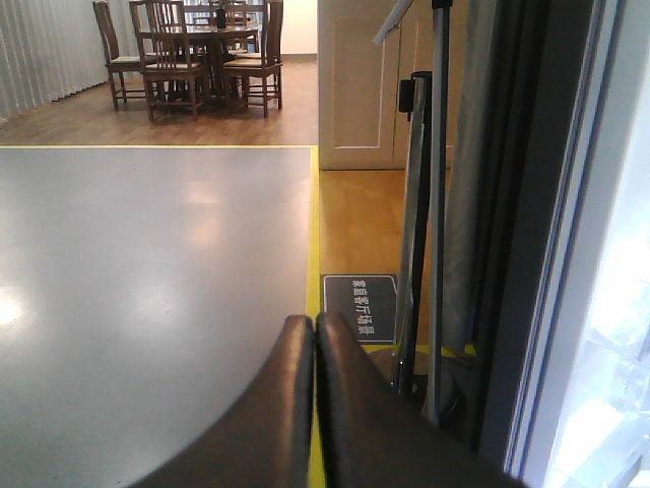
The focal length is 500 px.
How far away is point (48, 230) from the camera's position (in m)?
2.496

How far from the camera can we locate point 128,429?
4.315 feet

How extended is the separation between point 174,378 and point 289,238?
3.239 ft

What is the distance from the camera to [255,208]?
8.786ft

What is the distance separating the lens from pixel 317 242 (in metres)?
2.292

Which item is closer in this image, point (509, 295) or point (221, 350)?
point (509, 295)

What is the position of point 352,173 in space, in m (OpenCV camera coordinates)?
(0.251, -0.318, 3.195)

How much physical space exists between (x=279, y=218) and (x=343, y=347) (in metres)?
2.476

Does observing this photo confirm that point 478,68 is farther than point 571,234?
Yes

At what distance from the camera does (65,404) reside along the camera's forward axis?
1.403 metres

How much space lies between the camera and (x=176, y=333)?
1.686 m

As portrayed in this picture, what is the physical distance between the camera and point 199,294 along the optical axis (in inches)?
75.22

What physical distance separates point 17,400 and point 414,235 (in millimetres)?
1191

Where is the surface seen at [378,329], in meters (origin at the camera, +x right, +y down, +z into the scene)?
(0.216, 0.357, 1.679)

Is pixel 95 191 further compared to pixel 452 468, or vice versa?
pixel 95 191

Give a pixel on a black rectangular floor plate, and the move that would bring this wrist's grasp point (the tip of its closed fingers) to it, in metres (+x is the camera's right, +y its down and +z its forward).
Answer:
(361, 308), offset (0.170, 0.276, 1.677)

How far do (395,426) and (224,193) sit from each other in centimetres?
288.8

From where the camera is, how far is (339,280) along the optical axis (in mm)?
1985
